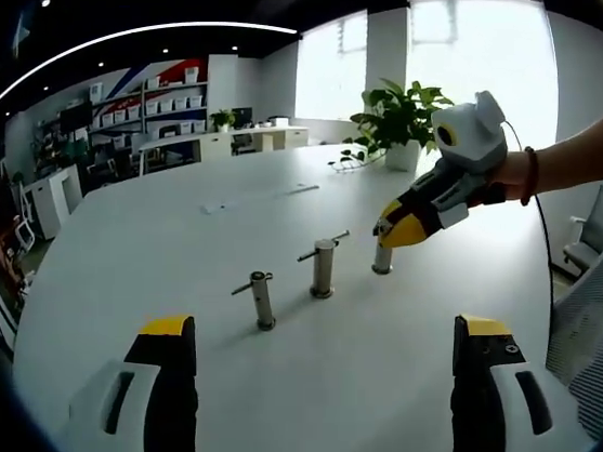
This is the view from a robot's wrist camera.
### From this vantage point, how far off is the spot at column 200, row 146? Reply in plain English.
It's roughly 256.5 centimetres from the lens.

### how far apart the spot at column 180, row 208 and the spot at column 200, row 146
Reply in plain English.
Roughly 251.0 centimetres in a straight line.

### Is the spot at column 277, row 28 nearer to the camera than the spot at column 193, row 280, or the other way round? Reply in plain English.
the spot at column 193, row 280

